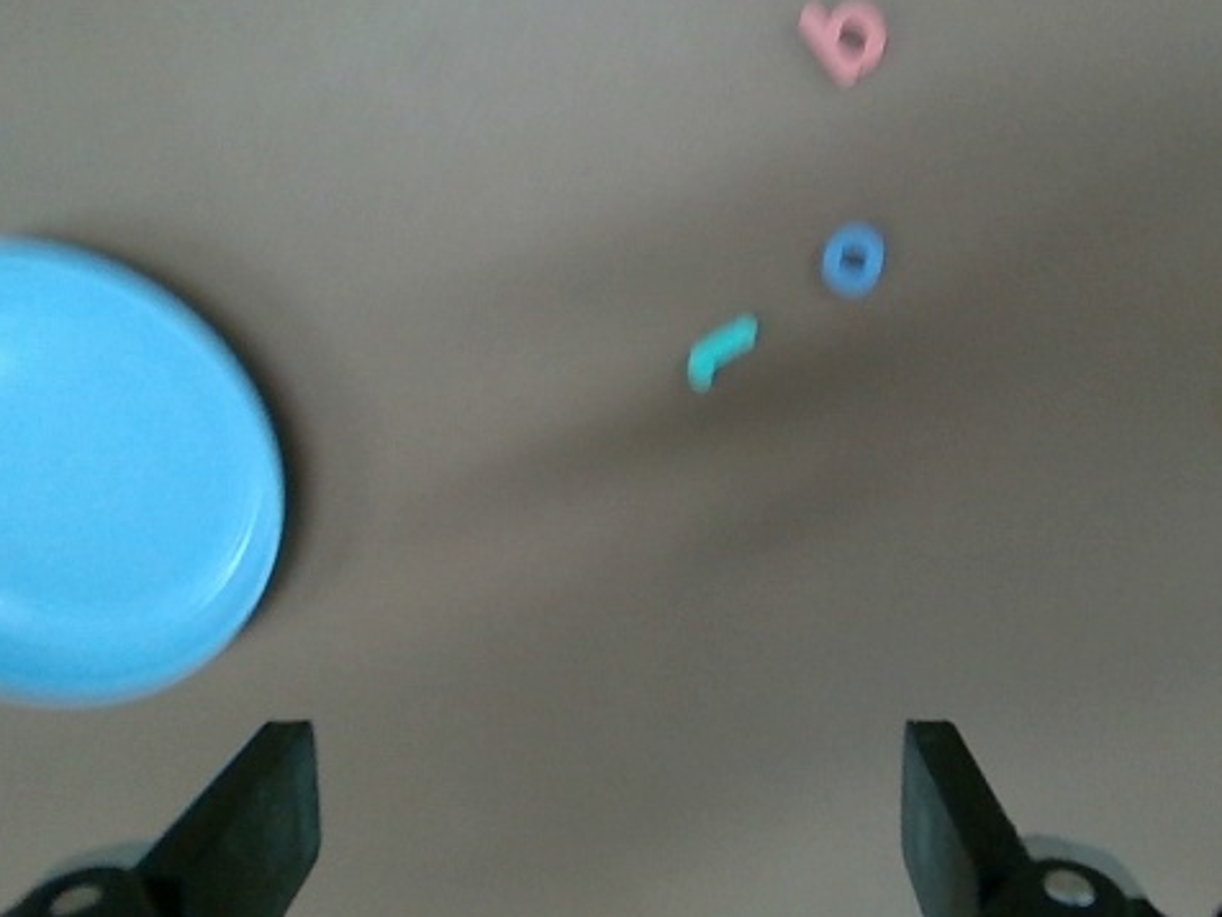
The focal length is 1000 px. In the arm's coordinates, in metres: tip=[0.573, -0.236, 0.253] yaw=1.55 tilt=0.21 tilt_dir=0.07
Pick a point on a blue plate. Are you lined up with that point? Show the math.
Blue plate: at (65, 481)
Going straight down, the gripper lands at: (637, 328)
Offset right in the image ≈ -0.247 m
Offset up in the image ≈ -0.059 m
Image right, in the arm's axes = (cos(yaw), sin(yaw)) = (cos(1.55), sin(1.55)) = (0.021, 1.000)
Image up, in the arm's axes = (-sin(yaw), cos(yaw)) = (-1.000, 0.021)
Move = offset right × image right + offset up × image up = -0.247 × (0.021, 1.000) + (-0.059) × (-1.000, 0.021) = (0.054, -0.248) m
Target = tip + move = (0.573, -0.236) + (0.054, -0.248) = (0.627, -0.484) m
Distance to move = √(0.054² + (-0.248)²) = 0.254 m
Lined up (within 0.02 m)? 0.254 ≥ 0.02, so no
